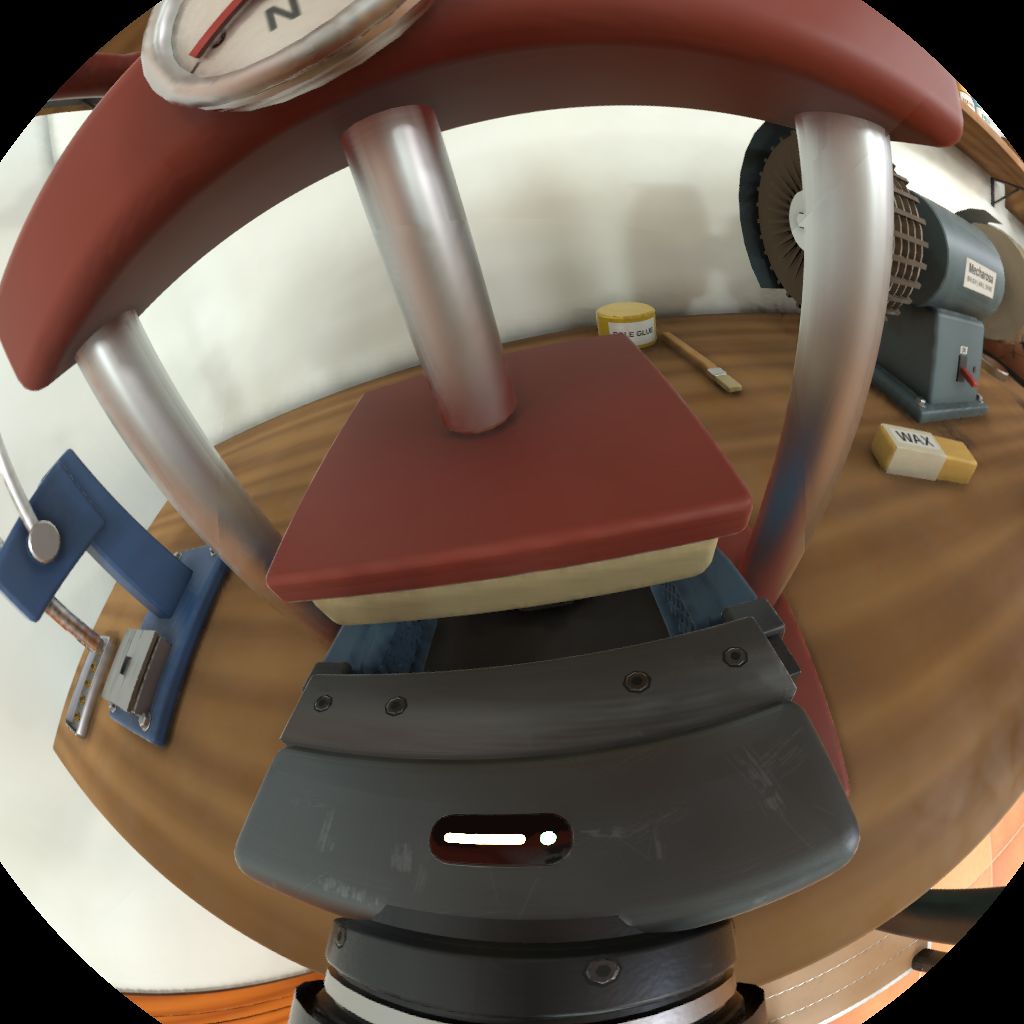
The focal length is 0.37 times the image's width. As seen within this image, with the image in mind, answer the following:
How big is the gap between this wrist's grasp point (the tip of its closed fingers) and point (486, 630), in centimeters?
4.4

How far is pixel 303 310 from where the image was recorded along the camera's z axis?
42.2 centimetres

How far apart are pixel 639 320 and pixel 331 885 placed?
1.469ft

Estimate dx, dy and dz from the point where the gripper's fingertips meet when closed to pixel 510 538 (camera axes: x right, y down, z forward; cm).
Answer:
(-0.9, -0.9, -10.1)

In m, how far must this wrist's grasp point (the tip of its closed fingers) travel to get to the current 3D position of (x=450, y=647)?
0.058

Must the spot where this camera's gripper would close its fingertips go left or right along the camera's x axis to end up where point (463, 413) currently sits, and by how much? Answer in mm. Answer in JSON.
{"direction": "left", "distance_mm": 18}

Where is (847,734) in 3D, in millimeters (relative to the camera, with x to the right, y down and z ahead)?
(147, 98, 95)

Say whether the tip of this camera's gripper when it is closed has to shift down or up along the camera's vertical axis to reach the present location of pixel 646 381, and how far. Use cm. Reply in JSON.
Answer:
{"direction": "up", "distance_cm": 4.0}

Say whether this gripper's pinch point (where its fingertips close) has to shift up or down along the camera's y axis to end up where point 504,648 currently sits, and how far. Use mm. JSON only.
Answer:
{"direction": "down", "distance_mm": 44}

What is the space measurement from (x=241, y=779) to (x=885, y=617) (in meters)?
0.368

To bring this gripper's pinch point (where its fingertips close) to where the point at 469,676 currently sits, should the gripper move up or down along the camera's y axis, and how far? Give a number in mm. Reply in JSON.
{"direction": "down", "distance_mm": 18}

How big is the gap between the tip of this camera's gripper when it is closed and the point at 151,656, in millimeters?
304

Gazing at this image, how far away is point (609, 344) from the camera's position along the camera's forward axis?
0.301ft

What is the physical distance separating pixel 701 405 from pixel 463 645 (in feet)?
0.871

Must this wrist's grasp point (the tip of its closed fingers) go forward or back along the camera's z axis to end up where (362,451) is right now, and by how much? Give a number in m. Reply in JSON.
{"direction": "back", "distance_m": 0.073}

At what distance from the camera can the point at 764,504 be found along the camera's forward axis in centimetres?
10.2

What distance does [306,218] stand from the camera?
1.078 ft

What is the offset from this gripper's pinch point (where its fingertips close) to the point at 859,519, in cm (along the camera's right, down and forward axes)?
(21.1, -0.8, 1.2)

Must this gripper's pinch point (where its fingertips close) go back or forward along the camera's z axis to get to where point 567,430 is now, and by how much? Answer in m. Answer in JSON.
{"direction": "back", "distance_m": 0.086}

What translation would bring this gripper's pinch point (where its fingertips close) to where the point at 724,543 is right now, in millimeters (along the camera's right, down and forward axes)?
(95, 3, 10)
